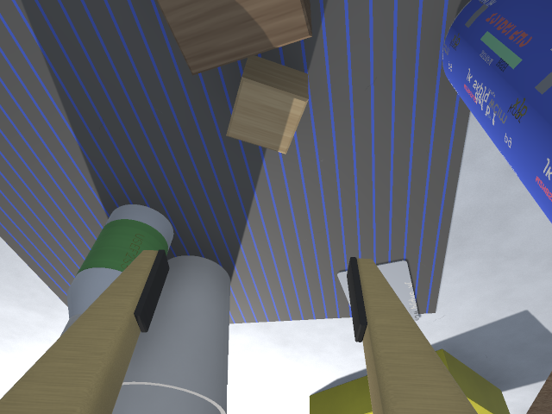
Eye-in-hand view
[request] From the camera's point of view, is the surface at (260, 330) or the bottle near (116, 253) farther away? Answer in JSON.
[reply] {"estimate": "surface at (260, 330)"}
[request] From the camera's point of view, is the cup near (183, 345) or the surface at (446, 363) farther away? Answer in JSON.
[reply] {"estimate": "surface at (446, 363)"}
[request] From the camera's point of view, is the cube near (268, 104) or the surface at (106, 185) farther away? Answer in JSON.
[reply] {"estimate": "surface at (106, 185)"}
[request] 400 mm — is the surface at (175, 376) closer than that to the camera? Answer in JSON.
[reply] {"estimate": true}
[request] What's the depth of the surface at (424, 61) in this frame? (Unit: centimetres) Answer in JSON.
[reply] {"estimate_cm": 18.2}
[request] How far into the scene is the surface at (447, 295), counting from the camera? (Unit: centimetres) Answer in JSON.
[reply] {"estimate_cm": 30.7}
